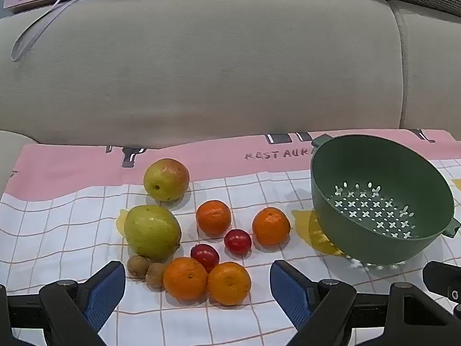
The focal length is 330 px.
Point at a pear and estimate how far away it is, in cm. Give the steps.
Location: (151, 229)
Edges: (124, 222), (179, 241)
Apparent size = √((179 − 124)² + (241 − 222)²) = 58 px
Real size ≈ 6.8 cm
Depth = focal length × real size ÷ apparent size = 330 × 6.8 ÷ 58 = 38.7 cm
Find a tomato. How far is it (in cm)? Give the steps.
Location: (238, 241)
Edges: (227, 233), (248, 250)
Apparent size = √((248 − 227)² + (250 − 233)²) = 27 px
Real size ≈ 3.3 cm
Depth = focal length × real size ÷ apparent size = 330 × 3.3 ÷ 27 = 40.3 cm
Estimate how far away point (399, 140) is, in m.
0.56
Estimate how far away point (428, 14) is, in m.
0.55
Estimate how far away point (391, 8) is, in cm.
56.2
